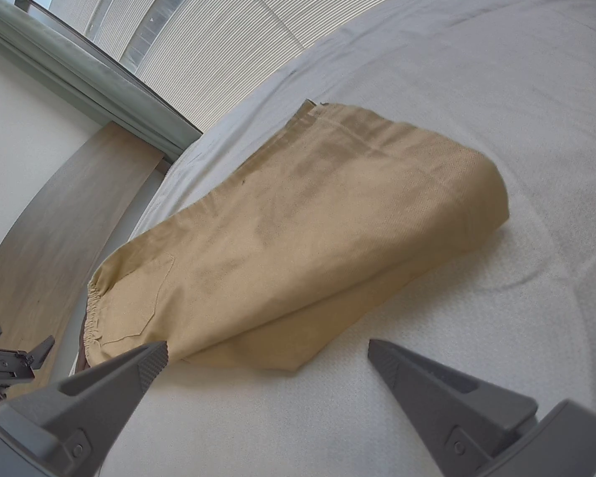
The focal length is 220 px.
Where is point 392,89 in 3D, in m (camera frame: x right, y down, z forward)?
(0.099, -0.147, 0.185)

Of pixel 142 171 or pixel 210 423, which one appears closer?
pixel 210 423

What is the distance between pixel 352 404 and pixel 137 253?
335mm

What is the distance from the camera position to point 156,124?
908 millimetres

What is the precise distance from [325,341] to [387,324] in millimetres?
32

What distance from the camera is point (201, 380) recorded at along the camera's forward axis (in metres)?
0.145

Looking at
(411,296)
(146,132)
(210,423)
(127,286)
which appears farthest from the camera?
(146,132)

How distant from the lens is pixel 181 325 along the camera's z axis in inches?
5.14

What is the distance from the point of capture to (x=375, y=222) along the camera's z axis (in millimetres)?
78

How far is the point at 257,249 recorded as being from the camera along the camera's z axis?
0.136m

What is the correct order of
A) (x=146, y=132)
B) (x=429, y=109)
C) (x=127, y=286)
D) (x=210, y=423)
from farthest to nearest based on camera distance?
(x=146, y=132) → (x=127, y=286) → (x=429, y=109) → (x=210, y=423)

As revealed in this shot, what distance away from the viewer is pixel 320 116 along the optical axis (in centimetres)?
17.7

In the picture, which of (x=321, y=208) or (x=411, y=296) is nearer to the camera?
(x=411, y=296)

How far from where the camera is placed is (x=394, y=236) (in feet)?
0.239

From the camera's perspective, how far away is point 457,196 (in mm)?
66

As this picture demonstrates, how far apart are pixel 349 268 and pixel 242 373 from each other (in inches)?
4.16

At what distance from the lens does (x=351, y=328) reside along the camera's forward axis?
4.16 inches

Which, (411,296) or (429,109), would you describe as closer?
(411,296)

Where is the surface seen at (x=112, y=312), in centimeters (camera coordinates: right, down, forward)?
(-24.9, 10.3, 22.0)

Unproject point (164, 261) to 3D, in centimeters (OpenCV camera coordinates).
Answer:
(-17.8, 3.1, 25.6)

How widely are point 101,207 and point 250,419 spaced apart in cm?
107.5

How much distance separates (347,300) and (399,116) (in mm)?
156

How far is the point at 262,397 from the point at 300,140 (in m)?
0.214
